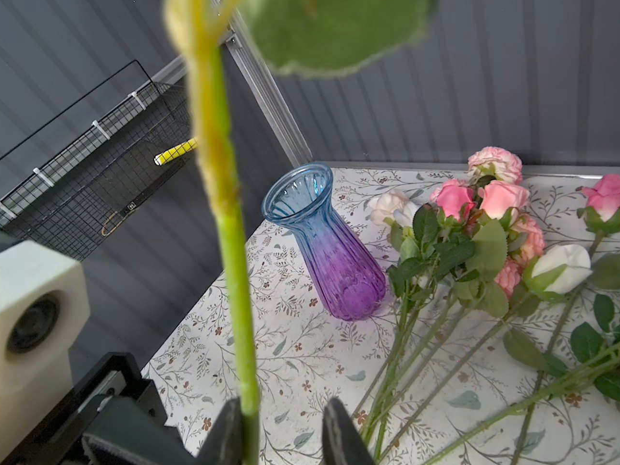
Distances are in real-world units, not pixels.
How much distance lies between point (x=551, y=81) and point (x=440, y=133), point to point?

18.6 cm

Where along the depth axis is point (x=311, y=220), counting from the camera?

38.9 cm

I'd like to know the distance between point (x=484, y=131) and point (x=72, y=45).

73.4 cm

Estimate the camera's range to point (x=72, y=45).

53.3 cm

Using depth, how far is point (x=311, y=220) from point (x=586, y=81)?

40.8 cm

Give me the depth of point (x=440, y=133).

64.4 cm

